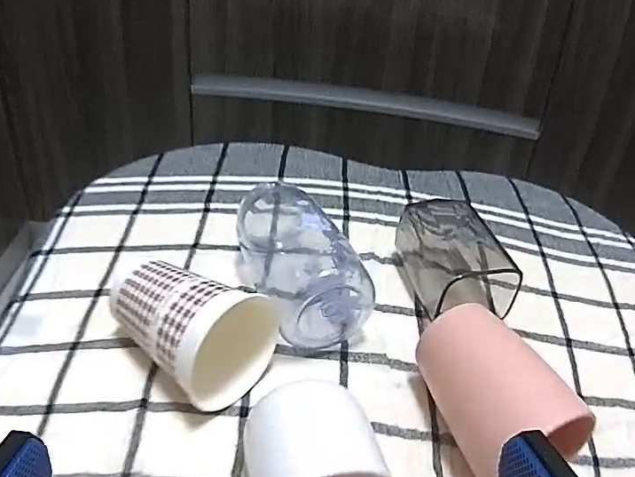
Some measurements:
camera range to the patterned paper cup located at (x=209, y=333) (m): 0.288
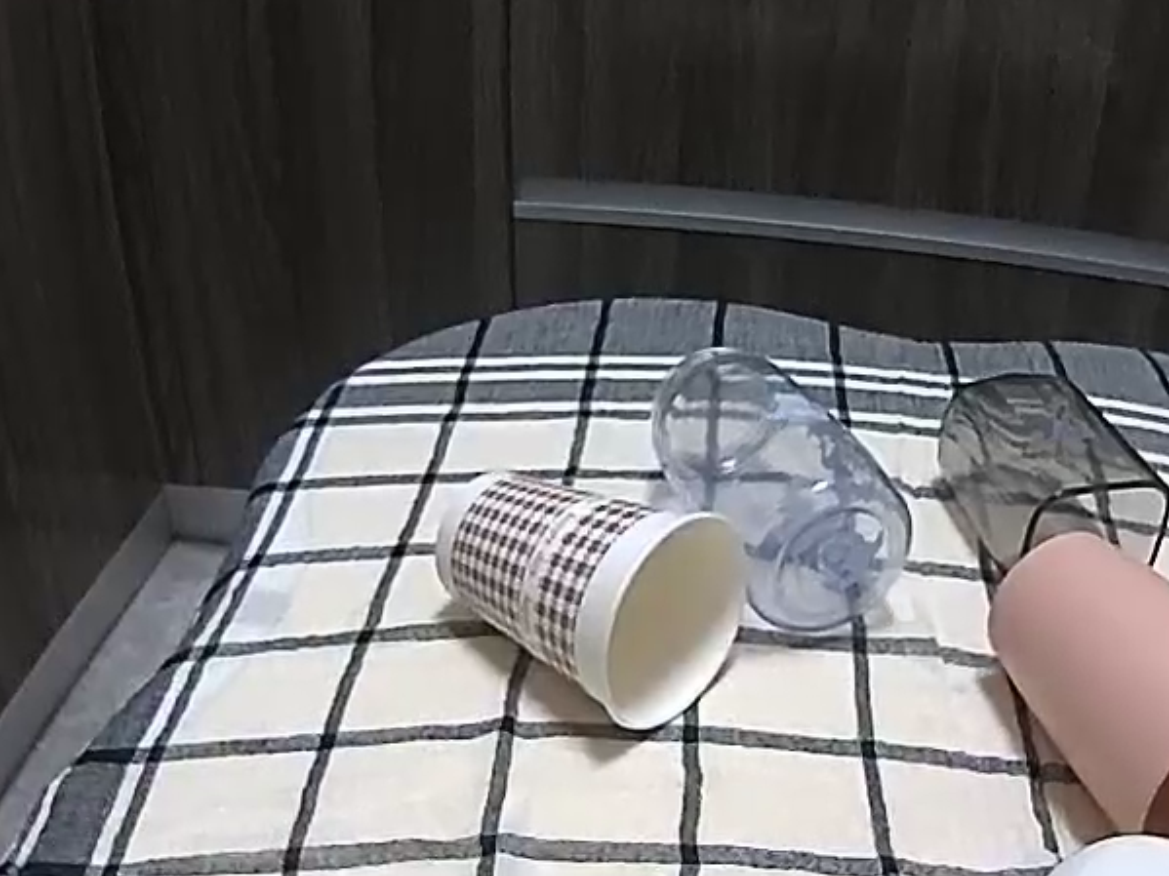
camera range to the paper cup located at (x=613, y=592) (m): 0.364
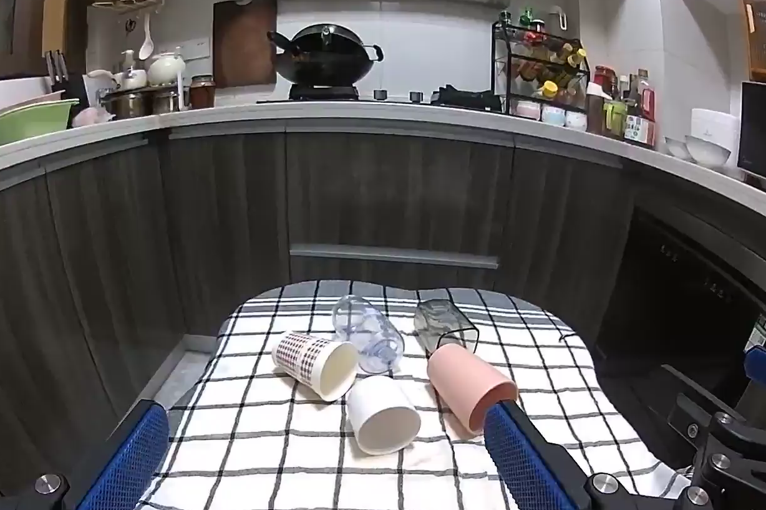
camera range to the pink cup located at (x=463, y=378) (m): 0.399
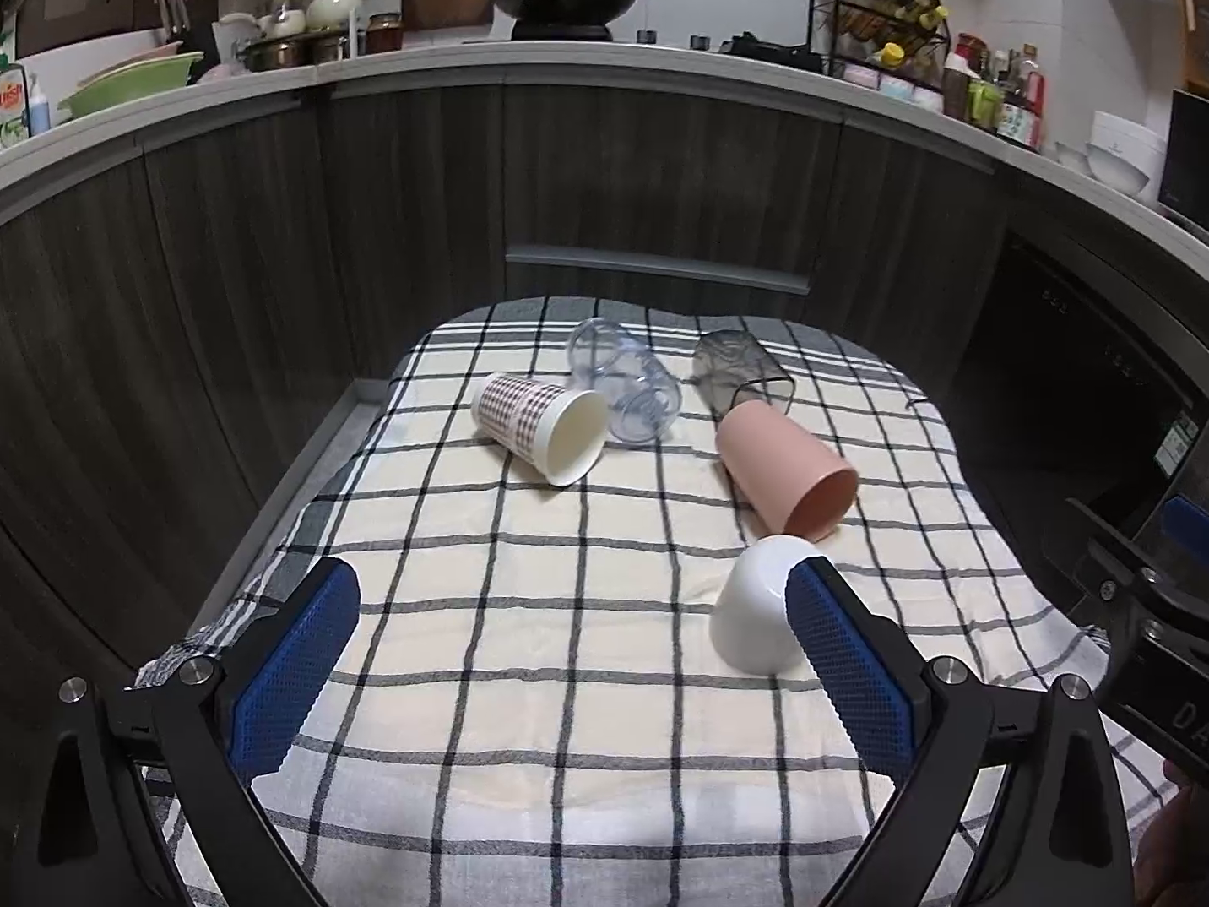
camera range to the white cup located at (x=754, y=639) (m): 0.253
